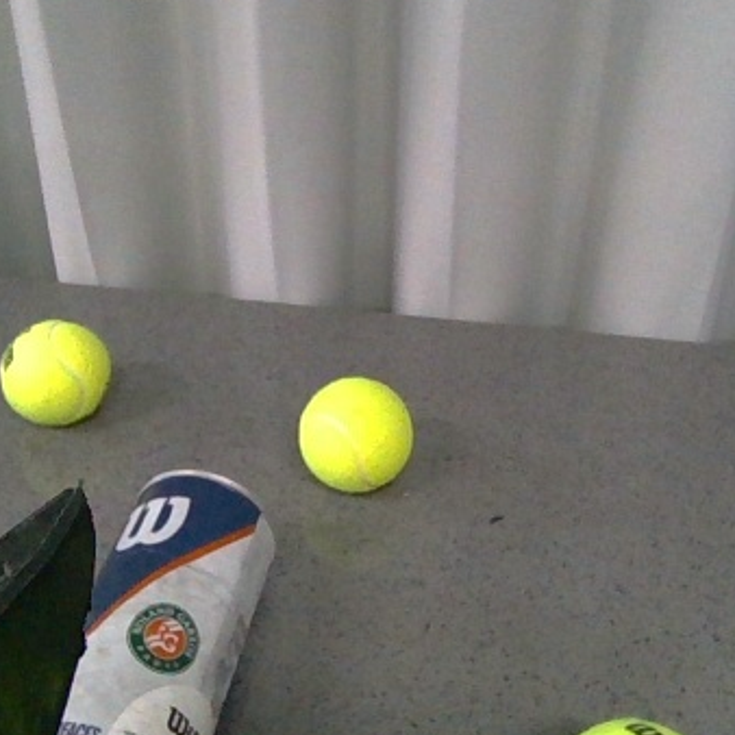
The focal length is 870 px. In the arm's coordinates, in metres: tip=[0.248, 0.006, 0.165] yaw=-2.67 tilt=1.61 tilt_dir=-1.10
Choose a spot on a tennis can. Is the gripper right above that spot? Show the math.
Tennis can: at (164, 666)
Spot straight below the gripper: below the picture
Offset right in the picture ≈ -0.092 m
Offset up in the picture ≈ 0.155 m
Picture right, in the arm's axes = (cos(yaw), sin(yaw)) = (cos(-2.67), sin(-2.67)) = (-0.891, -0.454)
Picture up, in the arm's axes = (-sin(yaw), cos(yaw)) = (0.454, -0.891)
Move = offset right * picture right + offset up * picture up = -0.092 * (-0.891, -0.454) + 0.155 * (0.454, -0.891) = (0.152, -0.096) m
Target = tip + move = (0.248, 0.006) + (0.152, -0.096) = (0.400, -0.090) m
Length of the move = sqrt(0.152^2 + (-0.096)^2) = 0.180 m
Lined up (within 0.02 m)? 0.180 >= 0.02, so no
